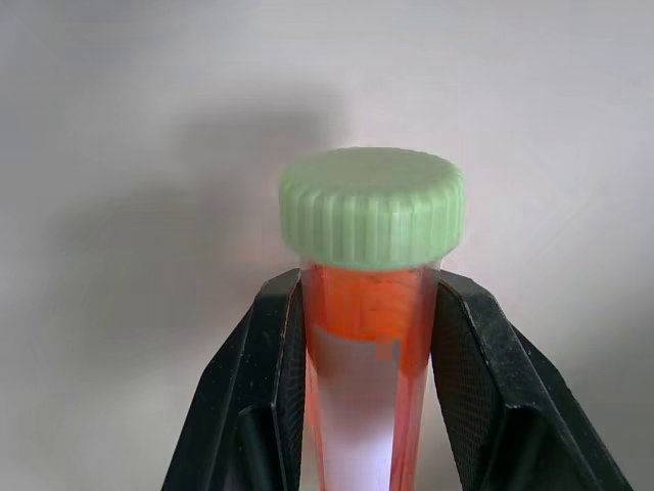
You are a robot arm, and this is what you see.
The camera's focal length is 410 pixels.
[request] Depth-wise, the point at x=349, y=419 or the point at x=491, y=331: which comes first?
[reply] The point at x=491, y=331.
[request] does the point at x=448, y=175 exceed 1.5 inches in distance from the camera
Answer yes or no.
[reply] Yes.
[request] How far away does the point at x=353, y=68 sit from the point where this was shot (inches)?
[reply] ~4.7 inches.
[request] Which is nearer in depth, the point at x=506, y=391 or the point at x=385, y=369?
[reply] The point at x=506, y=391.
